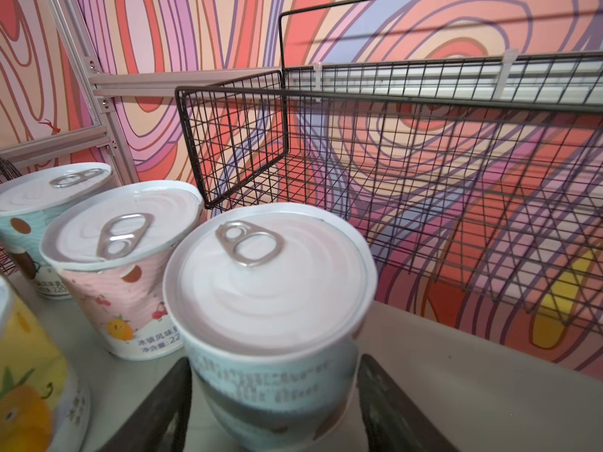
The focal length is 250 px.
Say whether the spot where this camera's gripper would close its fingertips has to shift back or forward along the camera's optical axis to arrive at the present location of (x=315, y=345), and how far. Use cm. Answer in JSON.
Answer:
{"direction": "back", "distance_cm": 2.3}

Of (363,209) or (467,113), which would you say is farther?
(363,209)

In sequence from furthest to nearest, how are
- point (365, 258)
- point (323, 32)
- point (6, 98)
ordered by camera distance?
point (6, 98), point (323, 32), point (365, 258)

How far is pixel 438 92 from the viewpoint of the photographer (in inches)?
9.04

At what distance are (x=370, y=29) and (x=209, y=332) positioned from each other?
311 mm

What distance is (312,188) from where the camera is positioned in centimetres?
38.4

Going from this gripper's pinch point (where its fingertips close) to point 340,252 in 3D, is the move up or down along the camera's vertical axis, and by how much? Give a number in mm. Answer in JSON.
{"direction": "up", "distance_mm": 41}

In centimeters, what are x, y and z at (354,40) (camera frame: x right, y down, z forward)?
(5.4, -18.7, 28.1)

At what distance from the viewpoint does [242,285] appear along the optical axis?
86mm

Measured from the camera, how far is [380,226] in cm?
36.5

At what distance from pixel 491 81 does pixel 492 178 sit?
0.106m

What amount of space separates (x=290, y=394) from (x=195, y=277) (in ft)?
0.155

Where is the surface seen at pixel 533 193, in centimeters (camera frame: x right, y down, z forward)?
(22.4, -3.0, 27.8)

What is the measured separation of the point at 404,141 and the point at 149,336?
0.984 ft

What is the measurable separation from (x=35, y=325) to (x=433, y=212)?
1.167ft

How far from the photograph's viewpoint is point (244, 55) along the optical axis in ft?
1.093

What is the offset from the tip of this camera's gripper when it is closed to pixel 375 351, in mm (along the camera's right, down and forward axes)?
(49, 9, 39)

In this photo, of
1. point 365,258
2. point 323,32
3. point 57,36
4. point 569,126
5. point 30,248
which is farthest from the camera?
point 57,36

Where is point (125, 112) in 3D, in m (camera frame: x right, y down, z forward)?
(-0.361, -0.218, 0.478)

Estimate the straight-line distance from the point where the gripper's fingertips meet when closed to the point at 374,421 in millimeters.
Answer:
38

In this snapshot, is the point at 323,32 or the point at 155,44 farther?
the point at 155,44

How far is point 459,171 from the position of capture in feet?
0.970

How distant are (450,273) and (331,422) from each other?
0.306 m

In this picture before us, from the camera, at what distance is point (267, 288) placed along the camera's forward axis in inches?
3.33

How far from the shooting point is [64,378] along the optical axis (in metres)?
0.091

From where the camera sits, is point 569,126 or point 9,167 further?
point 9,167

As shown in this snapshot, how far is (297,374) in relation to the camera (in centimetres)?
7.1
